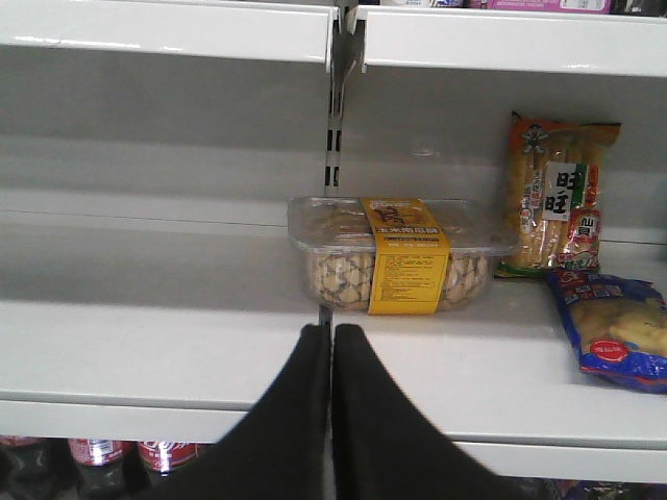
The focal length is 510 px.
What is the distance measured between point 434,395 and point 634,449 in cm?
15.4

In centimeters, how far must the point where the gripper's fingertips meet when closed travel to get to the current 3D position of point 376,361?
2.4

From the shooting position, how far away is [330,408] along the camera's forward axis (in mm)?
102

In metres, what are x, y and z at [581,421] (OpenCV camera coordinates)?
(0.201, 0.151, 0.422)

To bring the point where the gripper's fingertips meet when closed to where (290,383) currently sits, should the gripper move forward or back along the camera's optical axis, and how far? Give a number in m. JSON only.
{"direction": "back", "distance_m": 0.032}

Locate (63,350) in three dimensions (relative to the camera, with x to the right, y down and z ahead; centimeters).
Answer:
(-24.7, 10.6, 47.7)

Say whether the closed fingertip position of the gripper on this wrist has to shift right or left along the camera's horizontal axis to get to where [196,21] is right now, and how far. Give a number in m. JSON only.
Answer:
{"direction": "left", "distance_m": 0.080}

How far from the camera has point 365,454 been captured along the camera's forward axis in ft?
0.22

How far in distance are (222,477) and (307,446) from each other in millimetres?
13

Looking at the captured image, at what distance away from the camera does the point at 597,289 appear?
1.845ft

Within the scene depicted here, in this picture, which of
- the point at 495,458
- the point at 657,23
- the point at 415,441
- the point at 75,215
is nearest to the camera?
the point at 415,441

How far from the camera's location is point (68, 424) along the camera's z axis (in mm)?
424

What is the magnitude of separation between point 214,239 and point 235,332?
0.24 m

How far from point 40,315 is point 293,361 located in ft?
1.72

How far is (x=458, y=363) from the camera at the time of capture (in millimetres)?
484

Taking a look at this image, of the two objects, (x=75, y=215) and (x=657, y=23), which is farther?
(x=75, y=215)

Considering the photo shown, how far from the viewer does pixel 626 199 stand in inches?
28.02

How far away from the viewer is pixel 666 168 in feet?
2.27

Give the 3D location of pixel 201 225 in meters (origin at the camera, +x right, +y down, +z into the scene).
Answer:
(-0.187, -0.013, 0.736)

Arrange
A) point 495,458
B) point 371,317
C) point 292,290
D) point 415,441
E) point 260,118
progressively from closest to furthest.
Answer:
point 415,441, point 495,458, point 371,317, point 292,290, point 260,118

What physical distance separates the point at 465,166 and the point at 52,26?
1.697ft

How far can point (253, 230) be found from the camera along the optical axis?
0.74 metres

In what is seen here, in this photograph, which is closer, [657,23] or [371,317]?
[657,23]

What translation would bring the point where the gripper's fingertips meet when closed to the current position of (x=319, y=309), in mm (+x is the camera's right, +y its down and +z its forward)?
(-15, 51, 438)

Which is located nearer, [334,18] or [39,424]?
[334,18]

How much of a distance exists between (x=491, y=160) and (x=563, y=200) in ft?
0.34

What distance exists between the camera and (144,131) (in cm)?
68.3
